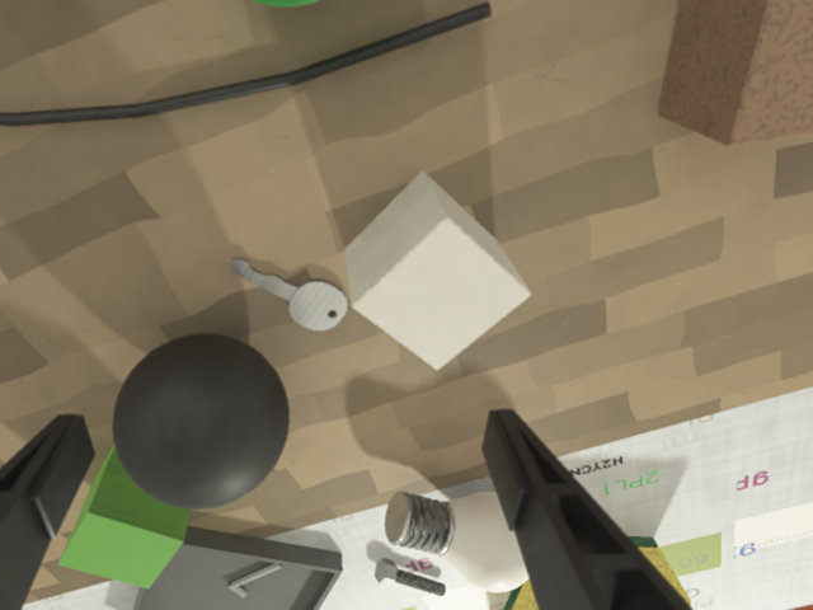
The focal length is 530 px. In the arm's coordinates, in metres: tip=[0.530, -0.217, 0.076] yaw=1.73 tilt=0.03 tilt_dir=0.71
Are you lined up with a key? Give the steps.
Key: pixel (300, 296)
Spot straight below the gripper: (296, 282)
Error right in the image ≈ 0.001 m
Error up in the image ≈ -0.004 m
Image right, in the arm's axes = (cos(yaw), sin(yaw)) = (cos(1.73), sin(1.73)) = (-0.159, 0.987)
Image up, in the arm's axes = (-sin(yaw), cos(yaw)) = (-0.987, -0.159)
Move = error right * image right + error up * image up = 0.001 * (-0.159, 0.987) + (-0.004) * (-0.987, -0.159) = (0.004, 0.002) m
Target = tip + move = (0.530, -0.217) + (0.004, 0.002) = (0.534, -0.215) m
Length of the move = sqrt(0.004^2 + 0.002^2) = 0.004 m
Lined up (within 0.02 m)? 0.004 < 0.02, so yes
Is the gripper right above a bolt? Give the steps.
Bolt: pixel (393, 573)
Spot straight below the gripper: (296, 282)
Error right in the image ≈ 0.050 m
Error up in the image ≈ -0.195 m
Image right, in the arm's axes = (cos(yaw), sin(yaw)) = (cos(1.73), sin(1.73)) = (-0.159, 0.987)
Image up, in the arm's axes = (-sin(yaw), cos(yaw)) = (-0.987, -0.159)
Move = error right * image right + error up * image up = 0.050 * (-0.159, 0.987) + (-0.195) * (-0.987, -0.159) = (0.185, 0.080) m
Target = tip + move = (0.530, -0.217) + (0.185, 0.080) = (0.715, -0.137) m
Length of the move = sqrt(0.185^2 + 0.080^2) = 0.202 m
Lined up (within 0.02 m)? 0.202 >= 0.02, so no
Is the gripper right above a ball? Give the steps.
Ball: pixel (201, 421)
Spot straight below the gripper: (296, 282)
Error right in the image ≈ -0.030 m
Error up in the image ≈ -0.018 m
Image right, in the arm's axes = (cos(yaw), sin(yaw)) = (cos(1.73), sin(1.73)) = (-0.159, 0.987)
Image up, in the arm's axes = (-sin(yaw), cos(yaw)) = (-0.987, -0.159)
Move = error right * image right + error up * image up = -0.030 * (-0.159, 0.987) + (-0.018) * (-0.987, -0.159) = (0.023, -0.027) m
Target = tip + move = (0.530, -0.217) + (0.023, -0.027) = (0.553, -0.244) m
Length of the move = sqrt(0.023^2 + (-0.027)^2) = 0.035 m
Lined up (within 0.02 m)? 0.035 >= 0.02, so no
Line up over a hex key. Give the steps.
Hex key: pixel (249, 577)
Spot straight below the gripper: (296, 282)
Error right in the image ≈ -0.035 m
Error up in the image ≈ -0.199 m
Image right, in the arm's axes = (cos(yaw), sin(yaw)) = (cos(1.73), sin(1.73)) = (-0.159, 0.987)
Image up, in the arm's axes = (-sin(yaw), cos(yaw)) = (-0.987, -0.159)
Move = error right * image right + error up * image up = -0.035 * (-0.159, 0.987) + (-0.199) * (-0.987, -0.159) = (0.202, -0.003) m
Target = tip + move = (0.530, -0.217) + (0.202, -0.003) = (0.732, -0.220) m
Length of the move = sqrt(0.202^2 + (-0.003)^2) = 0.202 m
Already lined up (within 0.02 m)? 0.202 >= 0.02, so no
